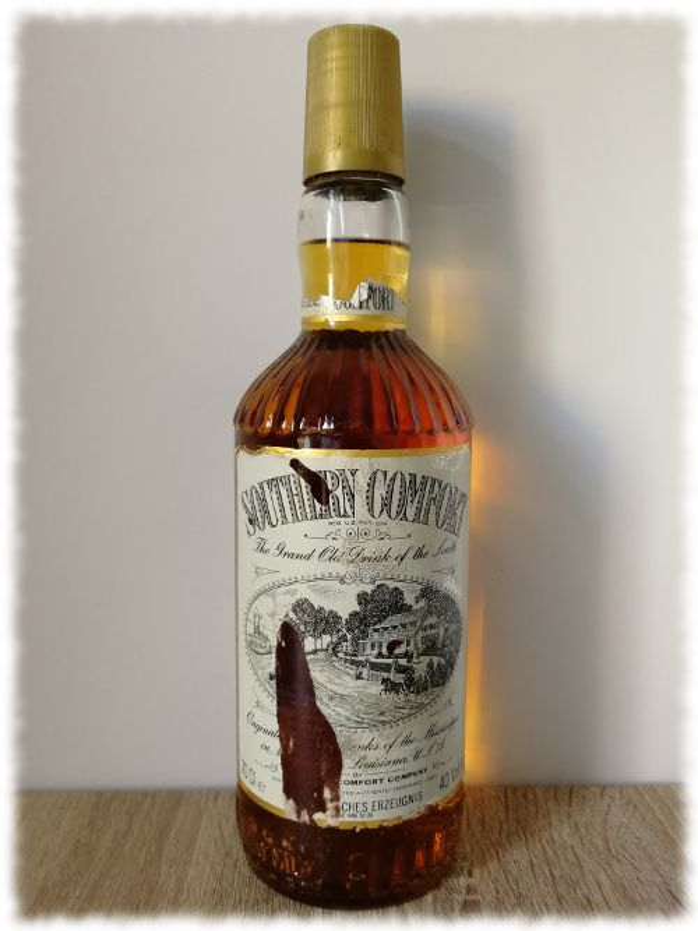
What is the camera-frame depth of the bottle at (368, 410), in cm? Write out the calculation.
Opposite edges: (351, 27), (351, 904)
Actual size across the view ~ 31.5 cm
Size in pixels = 904 - 27 = 877 px
Focal length ~ 730 px
Distance from the camera = focal length * actual size / size in pixels = 730 * 31.5 / 877 = 26.2 cm
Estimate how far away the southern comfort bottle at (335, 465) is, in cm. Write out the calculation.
Opposite edges: (351, 27), (351, 904)
Actual size across the view ~ 31.5 cm
Size in pixels = 904 - 27 = 877 px
Distance from the camera = focal length * actual size / size in pixels = 730 * 31.5 / 877 = 26.2 cm
